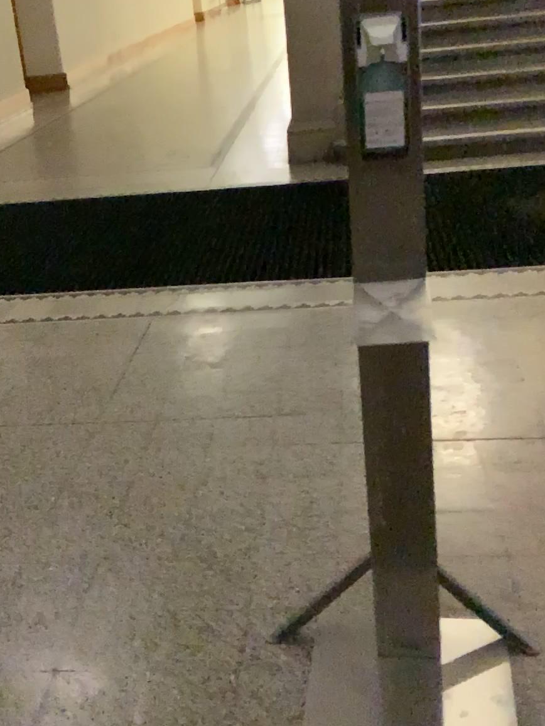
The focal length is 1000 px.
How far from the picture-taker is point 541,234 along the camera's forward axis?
4.71 m

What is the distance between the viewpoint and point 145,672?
2.13m

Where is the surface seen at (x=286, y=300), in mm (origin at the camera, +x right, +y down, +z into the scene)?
(61, -266, 4241)

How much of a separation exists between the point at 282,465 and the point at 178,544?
47cm

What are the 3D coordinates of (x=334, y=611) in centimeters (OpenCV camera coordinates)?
(13, 55, 227)

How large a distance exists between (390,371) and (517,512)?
908 millimetres

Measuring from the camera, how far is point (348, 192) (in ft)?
5.71

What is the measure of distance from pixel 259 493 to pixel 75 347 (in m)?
1.43

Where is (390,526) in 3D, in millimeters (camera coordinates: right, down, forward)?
(237, 329, 2062)

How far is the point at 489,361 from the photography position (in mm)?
3469

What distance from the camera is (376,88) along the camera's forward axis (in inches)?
62.2

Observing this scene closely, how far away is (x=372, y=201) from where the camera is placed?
5.73ft

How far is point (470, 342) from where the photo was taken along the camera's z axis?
3.63 m

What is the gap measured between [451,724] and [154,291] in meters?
2.93

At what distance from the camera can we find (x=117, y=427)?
3.24 meters

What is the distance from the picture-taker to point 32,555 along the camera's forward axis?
257cm
